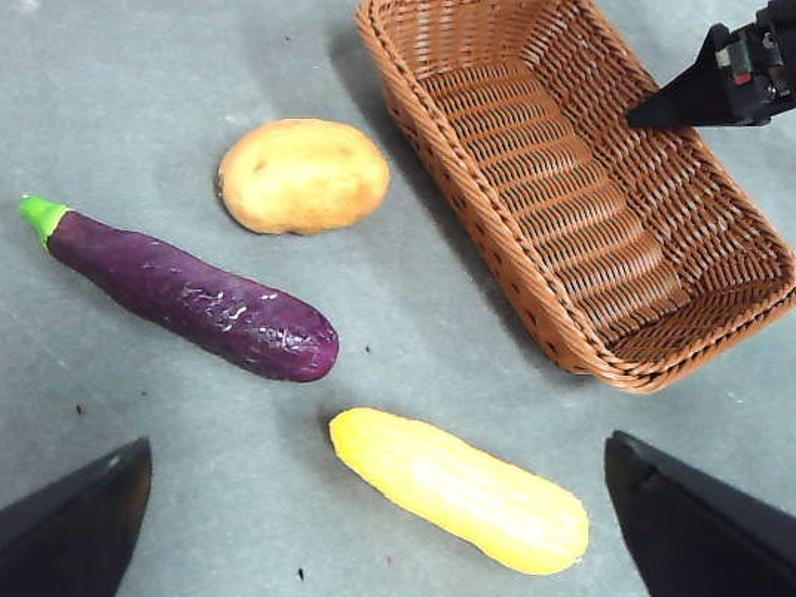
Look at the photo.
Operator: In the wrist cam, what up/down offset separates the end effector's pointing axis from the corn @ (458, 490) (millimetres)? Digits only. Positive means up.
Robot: -108
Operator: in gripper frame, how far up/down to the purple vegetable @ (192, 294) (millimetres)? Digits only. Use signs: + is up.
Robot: -27
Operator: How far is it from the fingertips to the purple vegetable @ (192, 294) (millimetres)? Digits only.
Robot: 206
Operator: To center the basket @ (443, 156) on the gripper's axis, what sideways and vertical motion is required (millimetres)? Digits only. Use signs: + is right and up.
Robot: +35, +25
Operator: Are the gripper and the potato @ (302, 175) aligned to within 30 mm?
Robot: nope
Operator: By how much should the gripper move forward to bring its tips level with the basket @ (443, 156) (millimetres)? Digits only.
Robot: 277
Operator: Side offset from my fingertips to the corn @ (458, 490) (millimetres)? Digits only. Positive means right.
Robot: +35
